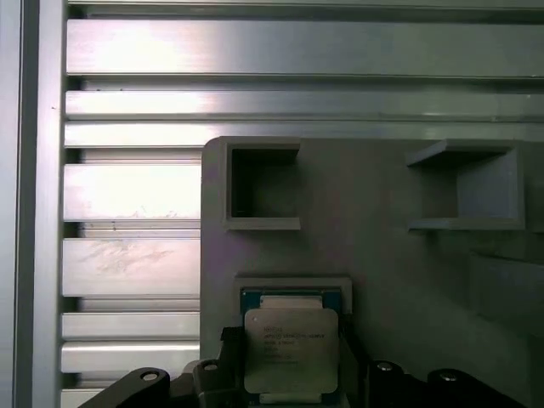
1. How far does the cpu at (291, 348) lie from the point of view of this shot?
The cpu at (291, 348) sits about 15.0 cm away.
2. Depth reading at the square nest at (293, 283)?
It's roughly 16.2 cm from the lens.
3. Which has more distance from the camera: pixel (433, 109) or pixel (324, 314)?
Pixel (433, 109) is the more distant one.
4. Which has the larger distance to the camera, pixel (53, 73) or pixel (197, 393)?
Pixel (53, 73), I'd say.
